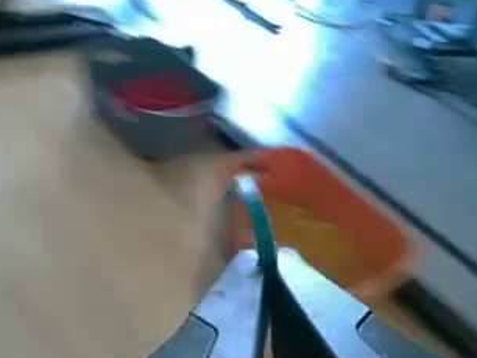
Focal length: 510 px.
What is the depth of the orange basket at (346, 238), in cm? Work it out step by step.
Real size ≈ 16.0 cm
Opposite edges: (241, 157), (401, 284)
Apparent size = √((401 - 241)² + (284 - 157)²) = 204 px
Distance = focal length × real size / apparent size = 510 × 16.0 / 204 = 40.0 cm
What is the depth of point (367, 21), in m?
3.643
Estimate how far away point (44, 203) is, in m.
0.420
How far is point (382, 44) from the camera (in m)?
3.369
